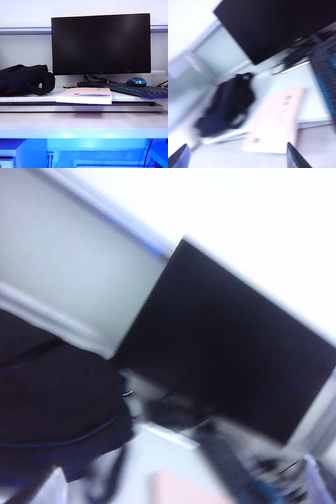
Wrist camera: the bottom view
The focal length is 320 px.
[INFO] forward gap from the fingertips along the tool axis to the backpack near (x=45, y=410): 10.1 in
[INFO] the backpack near (x=45, y=410) horizontal side vs hand: Left
